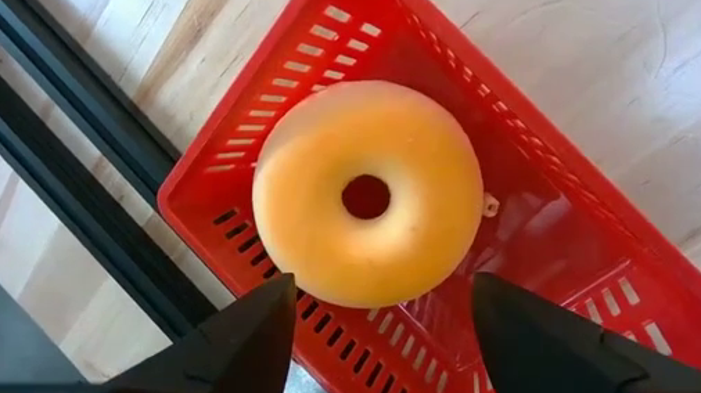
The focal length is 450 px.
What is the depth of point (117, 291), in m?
0.267
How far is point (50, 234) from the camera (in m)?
0.274
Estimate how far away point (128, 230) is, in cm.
24.1
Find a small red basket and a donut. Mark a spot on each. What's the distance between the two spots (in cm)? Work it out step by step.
Small red basket: pixel (570, 241), depth ≈ 17.0 cm
Donut: pixel (366, 129), depth ≈ 14.3 cm
Offset across the image ≈ 8.7 cm
Depth offset = 17.0 - 14.3 = 2.7 cm
Total distance = √(offset across the image² + depth offset²) = √(8.7² + 2.7²) = 9.1 cm
